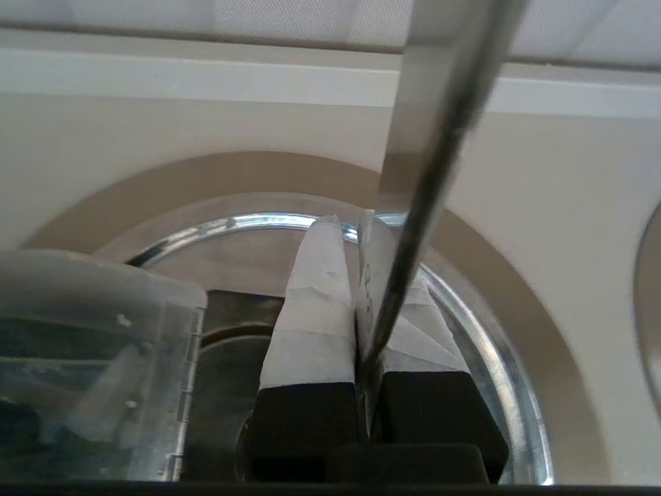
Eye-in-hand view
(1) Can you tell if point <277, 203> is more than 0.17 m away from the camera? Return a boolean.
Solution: True
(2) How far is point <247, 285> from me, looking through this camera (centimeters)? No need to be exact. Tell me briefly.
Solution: The range from the camera to point <247, 285> is 20 cm.
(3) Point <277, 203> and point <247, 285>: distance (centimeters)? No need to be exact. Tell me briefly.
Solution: From point <277, 203> to point <247, 285> it is 5 cm.
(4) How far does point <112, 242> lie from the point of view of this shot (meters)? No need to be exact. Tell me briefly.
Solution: Point <112, 242> is at a depth of 0.19 m.
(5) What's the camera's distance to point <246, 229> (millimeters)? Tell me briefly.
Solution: Point <246, 229> lies at roughly 211 mm from the camera.
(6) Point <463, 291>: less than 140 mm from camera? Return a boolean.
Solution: False
